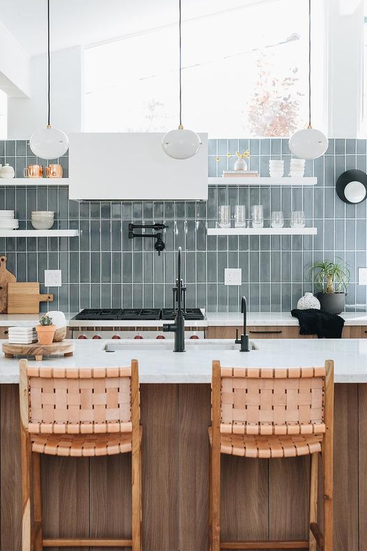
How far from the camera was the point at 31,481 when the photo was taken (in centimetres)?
280

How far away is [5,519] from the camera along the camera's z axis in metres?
2.88

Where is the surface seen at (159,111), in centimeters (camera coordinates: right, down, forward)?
(-20, -135, 544)

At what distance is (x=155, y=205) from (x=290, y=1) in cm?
201

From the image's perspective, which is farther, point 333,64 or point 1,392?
point 333,64

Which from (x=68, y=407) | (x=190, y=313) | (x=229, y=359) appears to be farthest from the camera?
(x=190, y=313)

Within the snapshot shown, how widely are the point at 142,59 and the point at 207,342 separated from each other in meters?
2.81

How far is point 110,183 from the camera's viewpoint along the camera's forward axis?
4900 millimetres

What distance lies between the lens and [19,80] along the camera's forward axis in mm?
5071

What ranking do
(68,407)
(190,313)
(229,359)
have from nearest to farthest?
(68,407), (229,359), (190,313)

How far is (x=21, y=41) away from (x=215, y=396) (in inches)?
142

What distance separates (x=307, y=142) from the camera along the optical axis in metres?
3.36

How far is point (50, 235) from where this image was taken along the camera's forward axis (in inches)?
203

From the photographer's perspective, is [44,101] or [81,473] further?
[44,101]

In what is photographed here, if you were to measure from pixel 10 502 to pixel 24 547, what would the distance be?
0.39 meters

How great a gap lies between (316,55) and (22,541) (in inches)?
175

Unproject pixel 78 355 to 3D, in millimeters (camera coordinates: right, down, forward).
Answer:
(-492, 376, 3153)

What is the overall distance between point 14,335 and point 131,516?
96 cm

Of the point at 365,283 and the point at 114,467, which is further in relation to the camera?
the point at 365,283

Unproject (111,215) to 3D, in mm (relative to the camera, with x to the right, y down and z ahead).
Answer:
(-596, -493, 5464)

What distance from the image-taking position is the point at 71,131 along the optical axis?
5468 millimetres

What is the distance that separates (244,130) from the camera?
17.9 ft

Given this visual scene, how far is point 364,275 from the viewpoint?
5452 mm
